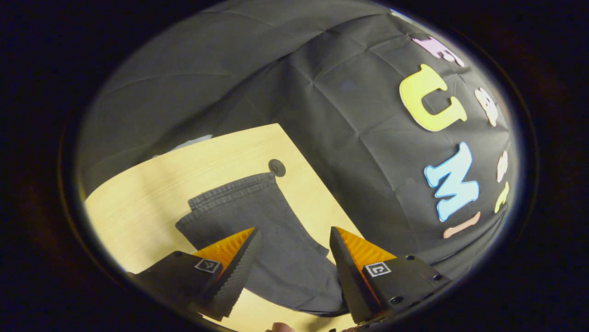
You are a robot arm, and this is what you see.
For point (248, 222) and point (224, 231), whose distance to the camera is larger? Reply in plain English. The farther one is point (248, 222).
How far away does point (218, 174) sit from the point where this was shot? Give it in cm. Reply in plain English. About 27.8 cm.
Camera distance of point (376, 165)? Give it in cm. Reply in plain English. 57.2 cm from the camera.
I'm checking: point (385, 186) further than 20 cm from the camera? yes
Which is closest to the camera between point (358, 162) and point (242, 239)? Reply in plain English. Point (242, 239) is closer.
